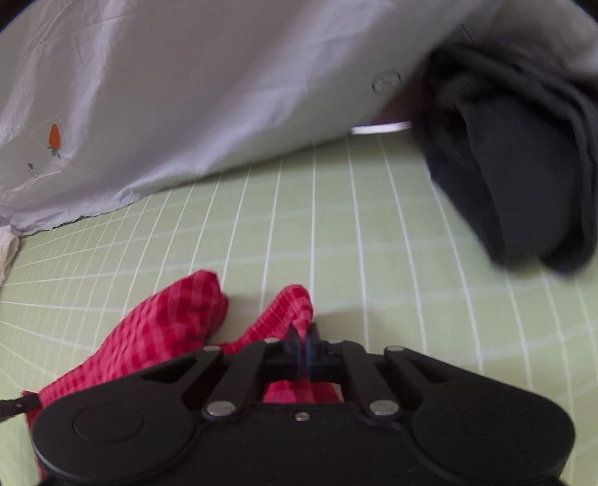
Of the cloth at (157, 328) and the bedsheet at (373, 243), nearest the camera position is the cloth.
